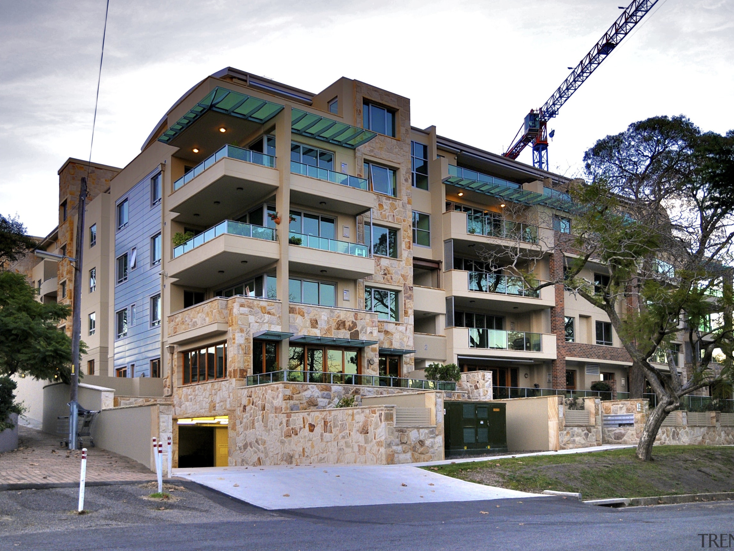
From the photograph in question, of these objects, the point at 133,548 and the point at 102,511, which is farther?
the point at 102,511

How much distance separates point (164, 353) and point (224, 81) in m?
11.9

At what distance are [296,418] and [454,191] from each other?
18.9 m

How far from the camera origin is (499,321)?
140 ft

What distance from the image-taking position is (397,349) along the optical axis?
33.8 metres

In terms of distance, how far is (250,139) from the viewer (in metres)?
33.4

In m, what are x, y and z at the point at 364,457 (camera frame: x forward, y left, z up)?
(22.19, 0.06, -5.31)

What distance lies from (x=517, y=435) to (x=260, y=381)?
32.0 feet

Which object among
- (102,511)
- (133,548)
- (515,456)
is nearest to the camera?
(133,548)

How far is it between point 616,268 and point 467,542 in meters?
17.3

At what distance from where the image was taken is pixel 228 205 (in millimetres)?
32865

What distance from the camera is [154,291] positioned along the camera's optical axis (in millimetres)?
34786

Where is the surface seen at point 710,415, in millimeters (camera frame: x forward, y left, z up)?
(34573, -15510, -6326)

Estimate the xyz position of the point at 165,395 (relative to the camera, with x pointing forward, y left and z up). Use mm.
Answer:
(32706, 8689, -5162)

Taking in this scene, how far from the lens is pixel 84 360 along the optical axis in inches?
1604

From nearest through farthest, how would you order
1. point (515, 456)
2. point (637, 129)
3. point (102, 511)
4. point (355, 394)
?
point (102, 511), point (515, 456), point (355, 394), point (637, 129)

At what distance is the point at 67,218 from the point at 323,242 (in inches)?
905

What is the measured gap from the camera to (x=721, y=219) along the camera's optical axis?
111 ft

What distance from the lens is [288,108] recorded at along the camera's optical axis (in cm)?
3126

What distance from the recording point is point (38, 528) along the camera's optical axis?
10.8 meters

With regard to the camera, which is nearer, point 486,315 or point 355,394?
point 355,394

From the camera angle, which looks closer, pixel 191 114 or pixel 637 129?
pixel 191 114

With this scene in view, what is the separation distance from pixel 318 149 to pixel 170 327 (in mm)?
10034
